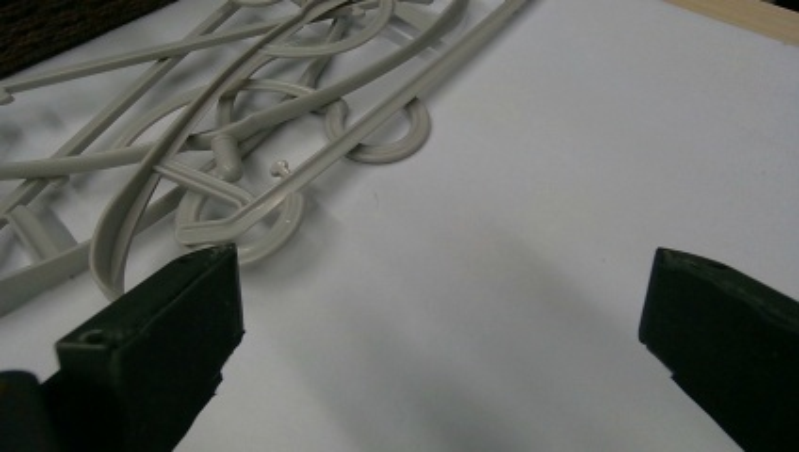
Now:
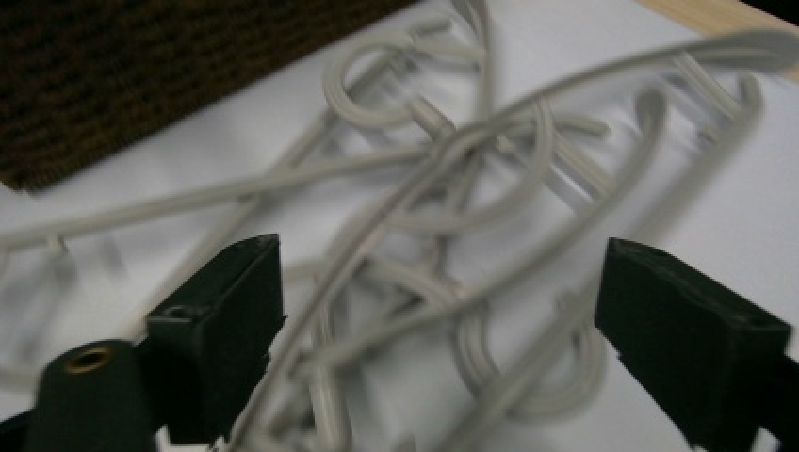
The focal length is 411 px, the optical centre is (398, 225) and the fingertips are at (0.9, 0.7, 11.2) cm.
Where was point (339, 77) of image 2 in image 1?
out of view
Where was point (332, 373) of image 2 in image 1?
[228, 136]
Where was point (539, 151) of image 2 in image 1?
[379, 7]
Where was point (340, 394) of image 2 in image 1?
[234, 147]
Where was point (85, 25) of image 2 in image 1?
out of view
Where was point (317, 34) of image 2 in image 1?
out of view
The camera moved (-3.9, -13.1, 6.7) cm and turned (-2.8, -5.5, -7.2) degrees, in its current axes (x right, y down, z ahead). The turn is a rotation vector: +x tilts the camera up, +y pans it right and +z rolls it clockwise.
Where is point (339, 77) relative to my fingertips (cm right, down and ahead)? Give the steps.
In image 1: out of view, so can't triangulate
Estimated depth ≈ 25.0 cm
Right of the camera = (x - centre x) * depth / focal length = (339 - 398) * 25.0 / 411 = -3.6 cm
Down from the camera = (y - centre y) * depth / focal length = (77 - 225) * 25.0 / 411 = -9.0 cm
From the fingertips = (right, down, depth) - fingertips = (-3.6, -9.0, 25.0) - (0.9, 0.7, 11.2) = (-4.5, -9.7, 13.8) cm
Is that point where the fingertips would close? no
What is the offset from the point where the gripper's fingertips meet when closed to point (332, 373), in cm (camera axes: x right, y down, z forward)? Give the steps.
In image 1: (228, 136)
Lens distortion: small
With the camera's turn undone = (228, 136) rotated by (2.8, 5.5, 7.2) degrees = (284, 100)
Shift in y = 100 - 373 = -273 px
Pixels from centre = 100 - 225 = -125 px
Depth = (focal length * move down - pixels from centre * move ahead) / shift = (411 * (-13.1) - (-125) * 6.7) / (-273) = (-5384.1 - (-837.5)) / (-273) = -4546.6 / (-273) = 16.7 cm
Right of the camera = (x - centre x) * depth / focal length = (332 - 398) * 16.7 / 411 = -2.7 cm
Down from the camera = (y - centre y) * depth / focal length = (373 - 225) * 16.7 / 411 = 6.0 cm
From the fingertips = (right, down, depth) - fingertips = (-2.7, 6.0, 16.7) - (0.9, 0.7, 11.2) = (-3.6, 5.3, 5.5) cm
Is that point where the fingertips would close? no
